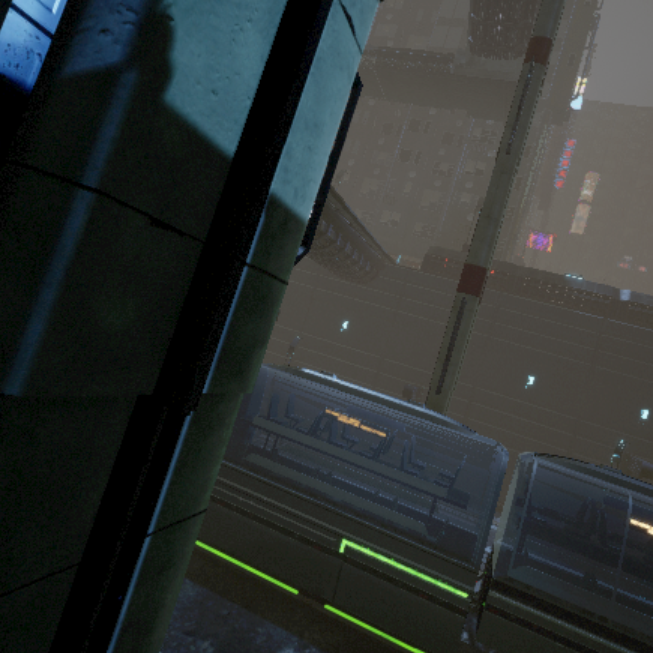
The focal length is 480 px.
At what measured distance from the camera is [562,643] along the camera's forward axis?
10485 mm

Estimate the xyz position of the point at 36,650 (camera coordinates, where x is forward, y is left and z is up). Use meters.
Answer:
(2.66, 1.44, -1.62)

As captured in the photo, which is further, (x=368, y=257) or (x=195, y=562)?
(x=368, y=257)

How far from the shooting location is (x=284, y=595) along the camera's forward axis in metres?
14.0

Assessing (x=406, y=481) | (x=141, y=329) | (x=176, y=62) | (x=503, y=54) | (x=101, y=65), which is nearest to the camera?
(x=101, y=65)

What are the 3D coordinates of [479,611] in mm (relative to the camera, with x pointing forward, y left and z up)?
(12018, -3872, -7064)

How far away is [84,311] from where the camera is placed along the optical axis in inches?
87.1

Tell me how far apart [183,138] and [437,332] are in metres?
28.4

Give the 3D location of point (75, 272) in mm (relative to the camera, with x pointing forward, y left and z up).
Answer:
(2111, 1036, 234)

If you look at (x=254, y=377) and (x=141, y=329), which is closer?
(x=141, y=329)

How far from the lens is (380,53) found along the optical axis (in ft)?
111

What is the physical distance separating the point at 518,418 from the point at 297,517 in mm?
18881

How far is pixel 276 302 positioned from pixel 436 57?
34.9 meters

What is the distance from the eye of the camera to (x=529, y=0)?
2547 centimetres

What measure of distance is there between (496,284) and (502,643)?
21901 millimetres

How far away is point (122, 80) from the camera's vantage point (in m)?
2.08

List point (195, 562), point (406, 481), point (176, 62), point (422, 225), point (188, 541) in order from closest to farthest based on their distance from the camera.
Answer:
point (176, 62)
point (188, 541)
point (406, 481)
point (195, 562)
point (422, 225)

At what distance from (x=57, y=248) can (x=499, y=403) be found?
28.7 metres

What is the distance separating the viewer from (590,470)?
11565 millimetres

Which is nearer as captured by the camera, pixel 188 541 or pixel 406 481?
pixel 188 541

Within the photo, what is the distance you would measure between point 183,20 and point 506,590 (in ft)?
40.9

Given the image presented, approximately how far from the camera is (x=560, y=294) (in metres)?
28.0

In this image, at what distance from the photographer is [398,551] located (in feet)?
39.2
